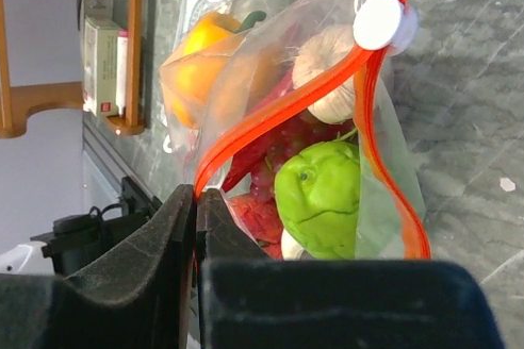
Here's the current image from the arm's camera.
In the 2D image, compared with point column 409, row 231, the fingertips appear higher.
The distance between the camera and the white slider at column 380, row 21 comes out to 0.123m.
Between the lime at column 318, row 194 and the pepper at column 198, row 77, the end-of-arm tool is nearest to the lime.
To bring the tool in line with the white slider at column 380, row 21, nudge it right.
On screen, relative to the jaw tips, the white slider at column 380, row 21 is higher.
